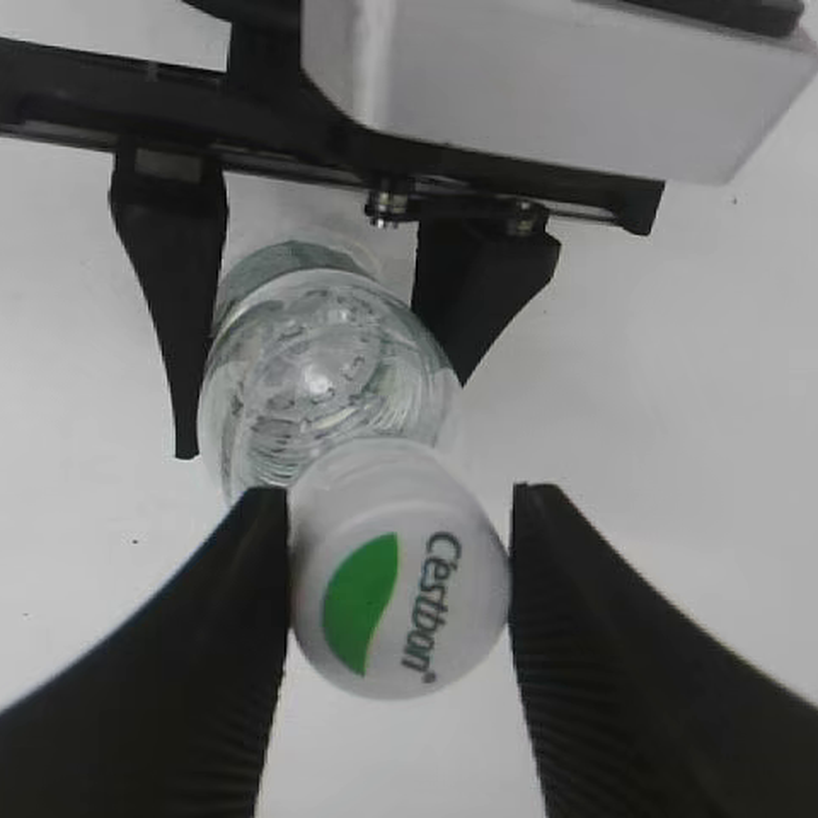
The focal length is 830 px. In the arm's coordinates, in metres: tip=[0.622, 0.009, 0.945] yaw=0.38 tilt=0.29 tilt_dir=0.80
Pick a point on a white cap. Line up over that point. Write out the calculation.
White cap: at (399, 588)
Going straight down, the gripper lands at: (403, 553)
Error right in the picture ~ -0.004 m
Error up in the picture ~ 0.001 m
Picture right, in the arm's axes = (cos(yaw), sin(yaw)) = (cos(0.38), sin(0.38)) = (0.929, 0.371)
Picture up, in the arm's axes = (-sin(yaw), cos(yaw)) = (-0.371, 0.929)
Move = error right * picture right + error up * picture up = -0.004 * (0.929, 0.371) + 0.001 * (-0.371, 0.929) = (-0.004, -0.001) m
Goal = tip + move = (0.622, 0.009) + (-0.004, -0.001) = (0.618, 0.008) m
Length of the move = sqrt((-0.004)**2 + (-0.001)**2) = 0.004 m
Lined up to begin with (within 0.02 m)? 0.004 < 0.02, so yes
